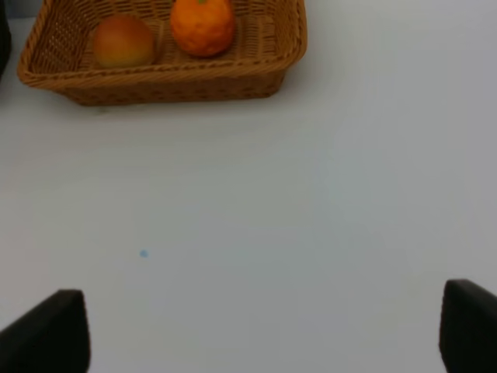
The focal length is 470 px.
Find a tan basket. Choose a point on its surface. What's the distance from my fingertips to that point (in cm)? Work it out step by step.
Where the fingertips would meet: pixel (265, 309), depth: about 12.0 cm
Tan basket: pixel (57, 62), depth: about 52.8 cm
Ahead = object depth - fingertip depth = 52.8 - 12.0 = 40.8 cm
Right of the fingertips: about -21.6 cm
Down from the fingertips: about -17.2 cm
Distance = sqrt(ahead^2 + right^2 + down^2) = sqrt(40.8^2 + (-21.6)^2 + (-17.2)^2) = 49.3 cm
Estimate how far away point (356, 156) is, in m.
0.461
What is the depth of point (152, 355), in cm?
36.8
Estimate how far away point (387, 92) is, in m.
0.505
